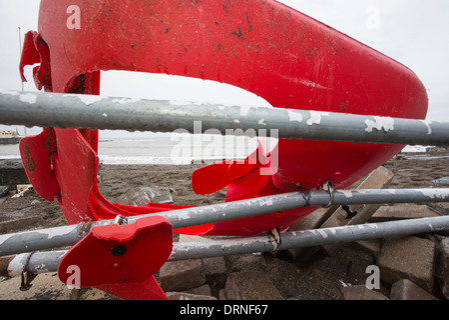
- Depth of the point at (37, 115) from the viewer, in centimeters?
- The depth is 27.6 centimeters.
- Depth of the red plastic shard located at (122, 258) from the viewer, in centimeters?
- The depth is 37.9 centimeters.
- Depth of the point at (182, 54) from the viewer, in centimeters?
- The depth is 35.8 centimeters.
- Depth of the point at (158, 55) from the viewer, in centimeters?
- The depth is 35.6 centimeters.
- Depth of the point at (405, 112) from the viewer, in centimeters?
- The depth is 46.6 centimeters.
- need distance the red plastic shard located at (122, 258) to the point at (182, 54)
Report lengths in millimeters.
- 303 millimeters or so.
